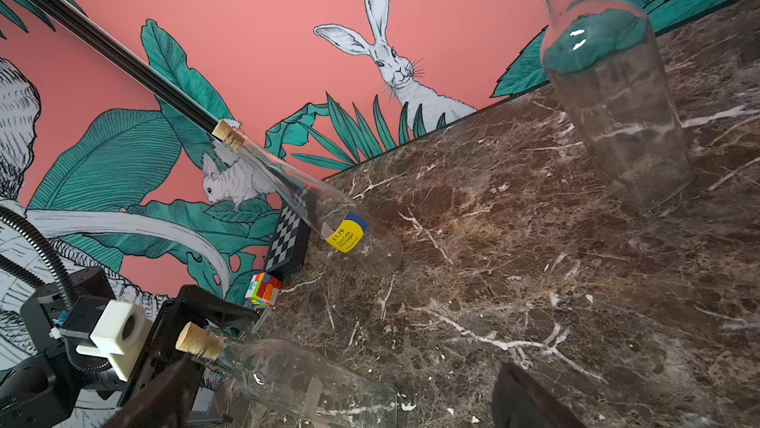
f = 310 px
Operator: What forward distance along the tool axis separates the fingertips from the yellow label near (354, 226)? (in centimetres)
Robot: roughly 33.0 cm
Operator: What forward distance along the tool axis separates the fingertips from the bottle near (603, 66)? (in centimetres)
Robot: roughly 18.0 cm
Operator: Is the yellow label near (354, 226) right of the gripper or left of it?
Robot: right
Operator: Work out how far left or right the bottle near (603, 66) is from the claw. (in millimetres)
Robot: 188 mm right
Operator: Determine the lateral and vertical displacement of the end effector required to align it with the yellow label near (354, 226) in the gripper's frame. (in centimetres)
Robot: 1.9 cm right, 15.1 cm down
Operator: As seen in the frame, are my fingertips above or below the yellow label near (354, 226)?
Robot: below
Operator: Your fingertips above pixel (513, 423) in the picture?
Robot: yes
